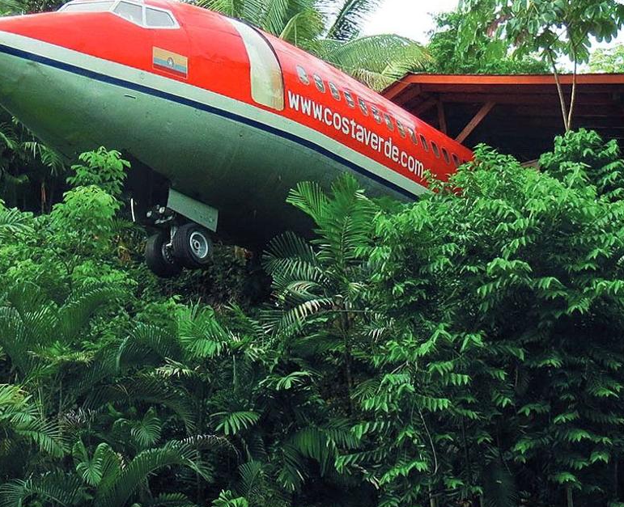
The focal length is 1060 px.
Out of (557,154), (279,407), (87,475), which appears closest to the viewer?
(87,475)

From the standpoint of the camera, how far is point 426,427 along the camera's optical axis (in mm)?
11588

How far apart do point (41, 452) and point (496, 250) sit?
5437 millimetres

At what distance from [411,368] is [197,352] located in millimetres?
2457

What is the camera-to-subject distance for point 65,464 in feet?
37.9

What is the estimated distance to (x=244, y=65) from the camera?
15711 mm

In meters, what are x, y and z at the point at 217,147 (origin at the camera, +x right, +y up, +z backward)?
(-1.38, 1.54, -15.36)

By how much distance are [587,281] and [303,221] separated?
6.85 meters

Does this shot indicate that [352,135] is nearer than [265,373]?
No

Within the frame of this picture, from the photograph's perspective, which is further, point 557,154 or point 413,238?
point 557,154

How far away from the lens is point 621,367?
1178 cm

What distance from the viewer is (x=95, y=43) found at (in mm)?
14451

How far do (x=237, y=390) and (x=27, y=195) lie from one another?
38.9 feet

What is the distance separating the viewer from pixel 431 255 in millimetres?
12217

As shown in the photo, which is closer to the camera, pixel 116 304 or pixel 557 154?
pixel 116 304

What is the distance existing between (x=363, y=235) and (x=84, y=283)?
11.2 feet

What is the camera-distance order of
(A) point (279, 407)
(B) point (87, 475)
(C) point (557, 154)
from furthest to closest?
(C) point (557, 154), (A) point (279, 407), (B) point (87, 475)

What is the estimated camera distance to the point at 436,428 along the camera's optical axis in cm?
1185

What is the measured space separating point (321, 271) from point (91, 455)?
11.6ft

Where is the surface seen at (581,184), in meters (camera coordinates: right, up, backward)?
(3.41, 0.87, -13.55)

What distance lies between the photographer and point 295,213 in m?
17.4

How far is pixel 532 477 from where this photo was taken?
12.3 m

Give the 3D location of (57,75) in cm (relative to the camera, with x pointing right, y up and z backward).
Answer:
(-344, 240, -1414)
